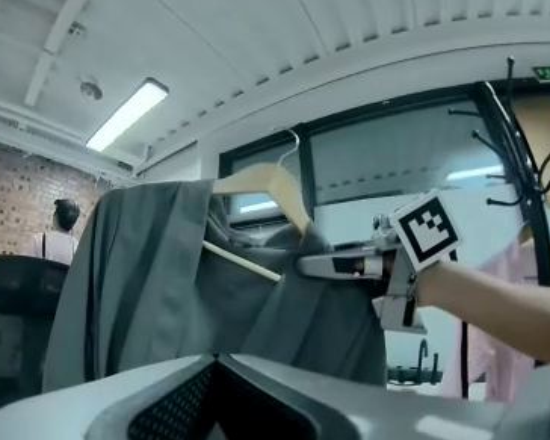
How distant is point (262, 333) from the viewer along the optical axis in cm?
25.4

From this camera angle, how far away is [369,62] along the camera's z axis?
64.49 inches

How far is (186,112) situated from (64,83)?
1309mm

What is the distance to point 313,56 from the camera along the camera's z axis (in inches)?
70.48

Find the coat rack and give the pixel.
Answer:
(529, 173)

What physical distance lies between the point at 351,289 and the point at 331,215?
5.567 ft

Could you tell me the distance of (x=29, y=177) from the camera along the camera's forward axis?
1.62m

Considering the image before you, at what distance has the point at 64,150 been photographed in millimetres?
1981

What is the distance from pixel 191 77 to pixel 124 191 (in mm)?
2085

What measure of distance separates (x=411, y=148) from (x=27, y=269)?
2.40 metres

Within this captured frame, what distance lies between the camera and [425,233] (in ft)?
0.75

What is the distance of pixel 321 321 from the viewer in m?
0.28

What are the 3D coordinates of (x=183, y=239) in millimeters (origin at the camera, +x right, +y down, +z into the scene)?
(-115, 24, 273)

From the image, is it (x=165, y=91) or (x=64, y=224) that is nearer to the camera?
(x=64, y=224)

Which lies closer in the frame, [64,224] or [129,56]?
[64,224]

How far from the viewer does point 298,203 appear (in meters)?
0.32

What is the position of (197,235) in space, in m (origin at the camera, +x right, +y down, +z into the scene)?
(-0.099, 0.018, 0.279)

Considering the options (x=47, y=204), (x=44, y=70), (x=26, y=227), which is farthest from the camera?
(x=47, y=204)
